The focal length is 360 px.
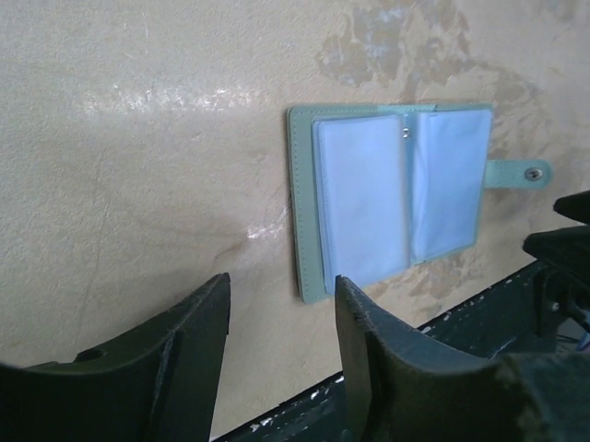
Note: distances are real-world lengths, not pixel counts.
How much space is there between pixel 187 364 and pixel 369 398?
0.045 m

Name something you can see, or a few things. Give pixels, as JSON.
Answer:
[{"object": "black frame rail", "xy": [442, 368]}]

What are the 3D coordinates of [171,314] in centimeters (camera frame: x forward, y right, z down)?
(10.0, -3.6, 2.5)

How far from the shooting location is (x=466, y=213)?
0.814 feet

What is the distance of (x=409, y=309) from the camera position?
256mm

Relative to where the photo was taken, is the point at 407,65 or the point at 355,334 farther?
the point at 407,65

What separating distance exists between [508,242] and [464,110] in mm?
151

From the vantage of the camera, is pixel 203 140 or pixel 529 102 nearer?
pixel 203 140

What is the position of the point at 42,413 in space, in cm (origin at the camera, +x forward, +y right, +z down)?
(4.4, -3.2, 2.3)

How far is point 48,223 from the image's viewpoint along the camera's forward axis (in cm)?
13.1

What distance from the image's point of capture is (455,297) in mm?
285

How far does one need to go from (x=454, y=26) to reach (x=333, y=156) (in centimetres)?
13.1

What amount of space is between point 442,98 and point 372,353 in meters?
0.207

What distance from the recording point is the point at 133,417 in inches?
2.36

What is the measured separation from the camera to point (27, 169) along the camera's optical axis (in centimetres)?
12.5

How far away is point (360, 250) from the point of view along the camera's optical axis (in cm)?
20.3

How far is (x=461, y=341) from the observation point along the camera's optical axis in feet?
0.966

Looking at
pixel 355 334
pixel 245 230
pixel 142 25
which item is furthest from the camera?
pixel 245 230
